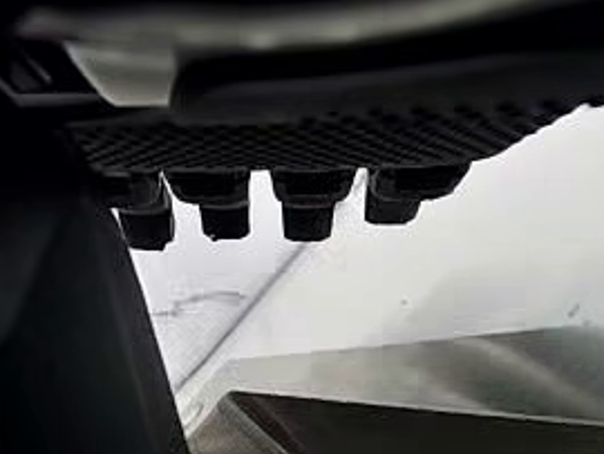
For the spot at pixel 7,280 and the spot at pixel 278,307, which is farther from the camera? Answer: the spot at pixel 278,307
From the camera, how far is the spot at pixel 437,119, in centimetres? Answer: 6.9 centimetres
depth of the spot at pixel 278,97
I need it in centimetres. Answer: 5.9 centimetres
